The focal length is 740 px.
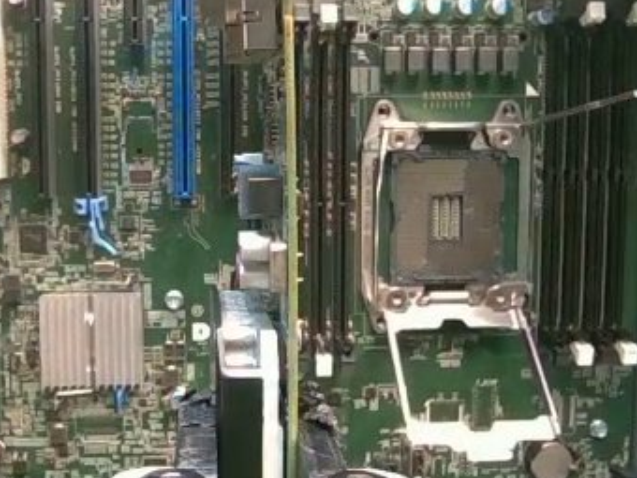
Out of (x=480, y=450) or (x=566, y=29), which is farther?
(x=566, y=29)

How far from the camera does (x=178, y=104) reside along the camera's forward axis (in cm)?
30.8

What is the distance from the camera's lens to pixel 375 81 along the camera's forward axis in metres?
0.324

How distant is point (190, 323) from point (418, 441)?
4.21 inches

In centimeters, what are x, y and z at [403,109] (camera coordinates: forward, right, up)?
(32.8, 3.7, 5.7)

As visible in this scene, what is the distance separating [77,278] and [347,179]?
126 mm

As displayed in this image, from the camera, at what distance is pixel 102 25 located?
0.991 ft

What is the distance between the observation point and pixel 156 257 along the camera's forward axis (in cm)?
31.9

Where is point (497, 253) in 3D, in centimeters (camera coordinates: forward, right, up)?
(34.2, 7.8, -0.6)

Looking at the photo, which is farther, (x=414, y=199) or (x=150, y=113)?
(x=414, y=199)

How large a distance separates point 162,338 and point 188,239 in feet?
0.150

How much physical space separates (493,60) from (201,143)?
132mm

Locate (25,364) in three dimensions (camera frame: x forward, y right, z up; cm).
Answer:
(31.5, -12.9, -5.6)

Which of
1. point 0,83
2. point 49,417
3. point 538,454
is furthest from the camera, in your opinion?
point 538,454

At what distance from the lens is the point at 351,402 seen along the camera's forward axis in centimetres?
34.2

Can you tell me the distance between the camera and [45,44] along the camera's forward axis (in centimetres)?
29.6

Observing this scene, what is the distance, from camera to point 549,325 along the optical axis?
0.348 meters

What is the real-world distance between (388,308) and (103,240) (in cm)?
12.7

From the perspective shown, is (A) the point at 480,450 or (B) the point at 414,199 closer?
(A) the point at 480,450

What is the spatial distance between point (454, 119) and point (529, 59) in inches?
1.66

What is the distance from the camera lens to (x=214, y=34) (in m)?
0.310

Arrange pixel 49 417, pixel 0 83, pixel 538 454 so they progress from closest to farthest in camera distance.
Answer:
pixel 0 83
pixel 49 417
pixel 538 454

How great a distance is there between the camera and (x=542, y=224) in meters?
0.345
